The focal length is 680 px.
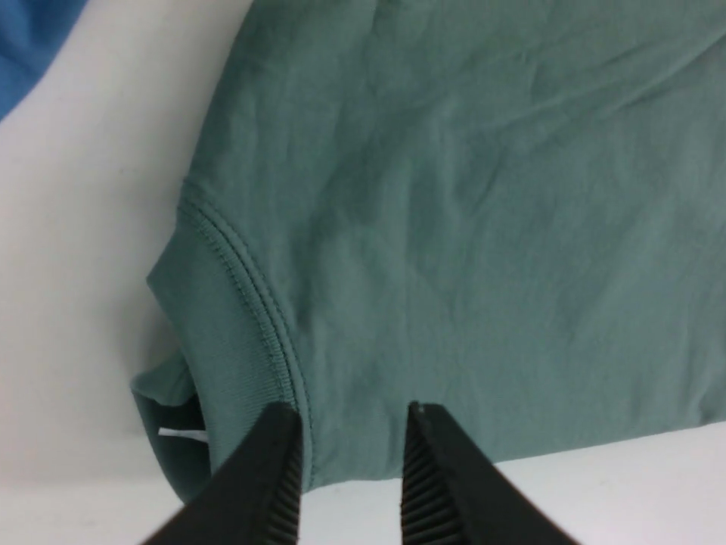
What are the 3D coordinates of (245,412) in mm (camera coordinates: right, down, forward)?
(-32, 38, 185)

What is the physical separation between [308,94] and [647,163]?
13.1 centimetres

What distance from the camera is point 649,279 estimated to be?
0.850 ft

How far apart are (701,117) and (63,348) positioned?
0.241 metres

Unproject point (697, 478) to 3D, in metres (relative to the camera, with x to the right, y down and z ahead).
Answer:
(0.158, 0.098, 0.329)

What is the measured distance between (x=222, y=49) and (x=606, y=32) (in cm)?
13.5

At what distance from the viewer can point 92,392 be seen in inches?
8.26

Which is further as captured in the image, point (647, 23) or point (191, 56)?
point (647, 23)

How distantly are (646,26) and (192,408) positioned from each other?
206 mm

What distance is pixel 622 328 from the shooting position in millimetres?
255

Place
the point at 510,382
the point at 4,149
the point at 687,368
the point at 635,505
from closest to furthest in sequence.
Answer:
the point at 4,149
the point at 510,382
the point at 687,368
the point at 635,505

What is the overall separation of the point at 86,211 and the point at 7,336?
43 millimetres

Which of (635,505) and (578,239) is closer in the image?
(578,239)

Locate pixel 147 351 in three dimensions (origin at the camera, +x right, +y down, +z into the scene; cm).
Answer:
(-6.9, 2.5, 21.6)

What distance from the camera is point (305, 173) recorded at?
0.207 meters

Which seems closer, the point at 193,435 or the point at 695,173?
the point at 193,435

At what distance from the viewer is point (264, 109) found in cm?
19.9

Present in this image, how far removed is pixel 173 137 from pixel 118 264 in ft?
0.142

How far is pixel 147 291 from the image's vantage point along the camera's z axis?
0.703 ft

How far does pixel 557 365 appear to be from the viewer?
0.805ft

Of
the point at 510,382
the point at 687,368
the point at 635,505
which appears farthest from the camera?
the point at 635,505

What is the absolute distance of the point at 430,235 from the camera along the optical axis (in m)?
0.222

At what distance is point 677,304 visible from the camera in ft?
0.873
